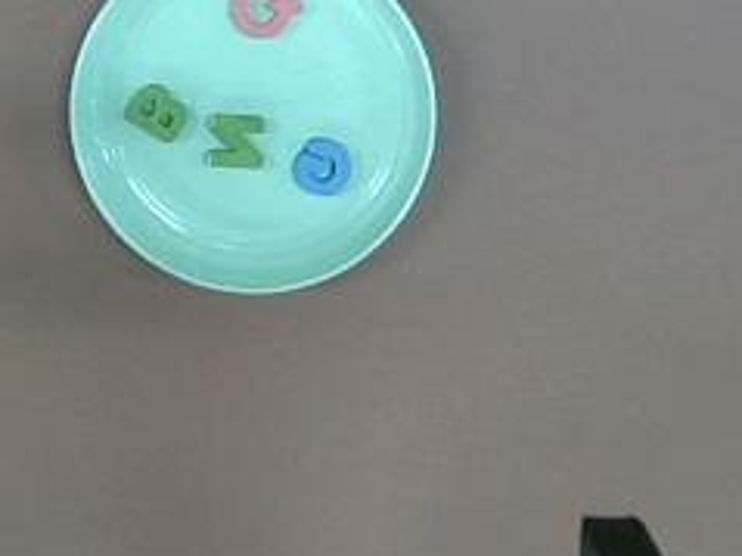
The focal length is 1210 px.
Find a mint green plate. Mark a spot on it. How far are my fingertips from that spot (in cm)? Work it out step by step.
Where the fingertips would meet: pixel (225, 542), depth ≈ 16.4 cm
Mint green plate: pixel (253, 85), depth ≈ 66.8 cm
Forward = object depth - fingertip depth = 66.8 - 16.4 = 50.4 cm
Right of the fingertips ≈ -1.8 cm
Down from the fingertips ≈ -7.0 cm
Straight-line distance = √(forward² + right² + down²) = √(50.4² + (-1.8)² + (-7.0)²) = 50.9 cm
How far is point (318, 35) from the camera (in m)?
0.662
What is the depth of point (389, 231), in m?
0.658
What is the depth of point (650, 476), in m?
0.704
